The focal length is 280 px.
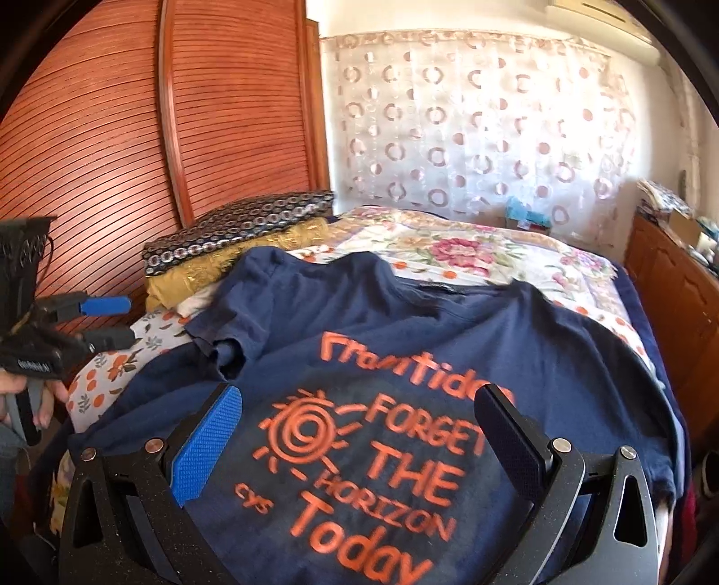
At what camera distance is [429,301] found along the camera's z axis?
343 mm

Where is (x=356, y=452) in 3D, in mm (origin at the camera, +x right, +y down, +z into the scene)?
(-2, 113, 200)

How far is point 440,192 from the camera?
1.870 m

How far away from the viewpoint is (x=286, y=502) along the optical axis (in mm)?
164

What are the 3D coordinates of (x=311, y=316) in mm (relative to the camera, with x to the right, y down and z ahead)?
(-59, 11, 342)

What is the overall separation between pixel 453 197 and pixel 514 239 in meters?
0.858

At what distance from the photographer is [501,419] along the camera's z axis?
84 mm

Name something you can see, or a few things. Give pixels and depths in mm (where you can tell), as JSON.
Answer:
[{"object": "wooden wardrobe", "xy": [135, 135]}, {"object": "floral blanket", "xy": [449, 252], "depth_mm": 1027}, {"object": "navy T-shirt", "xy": [404, 342], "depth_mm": 293}]

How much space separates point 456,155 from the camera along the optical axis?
1.663 m

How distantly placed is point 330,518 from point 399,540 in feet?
0.165

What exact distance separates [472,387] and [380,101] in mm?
2118

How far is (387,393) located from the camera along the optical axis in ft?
0.806

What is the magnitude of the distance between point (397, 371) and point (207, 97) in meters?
1.007

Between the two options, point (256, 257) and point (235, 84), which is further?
point (235, 84)

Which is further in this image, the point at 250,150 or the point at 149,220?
the point at 250,150

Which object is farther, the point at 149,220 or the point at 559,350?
the point at 149,220

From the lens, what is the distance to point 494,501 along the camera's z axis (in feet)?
0.494

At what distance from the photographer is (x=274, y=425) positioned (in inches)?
8.70
